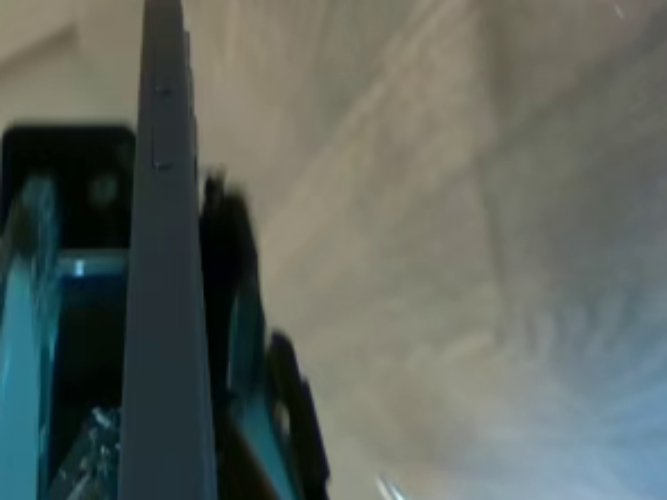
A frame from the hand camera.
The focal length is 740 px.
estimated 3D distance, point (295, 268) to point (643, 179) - 0.440m
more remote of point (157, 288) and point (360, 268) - Point (360, 268)
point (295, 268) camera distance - 0.730m
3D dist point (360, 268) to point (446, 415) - 0.143m
